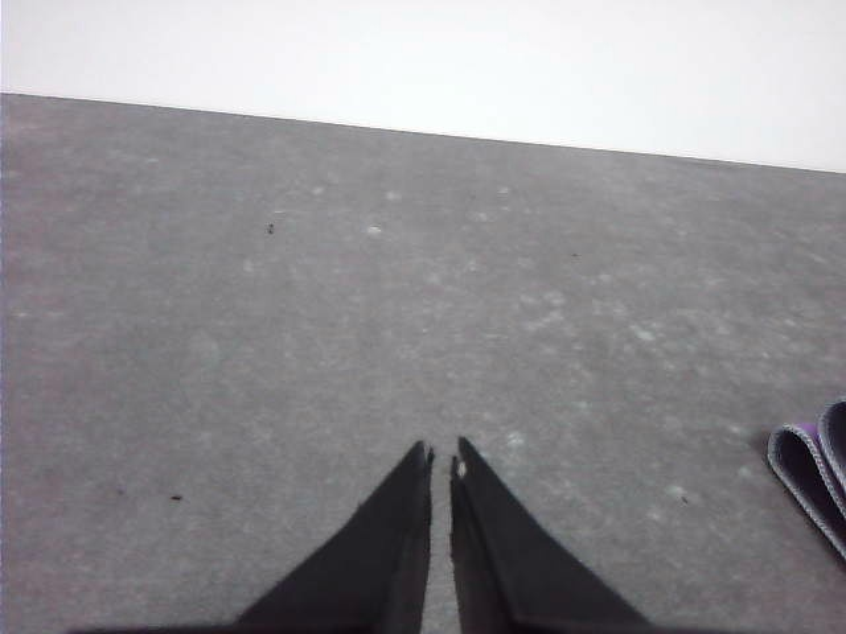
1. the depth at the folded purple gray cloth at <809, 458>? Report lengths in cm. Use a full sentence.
The z-distance from the camera to the folded purple gray cloth at <809, 458> is 29.7 cm.
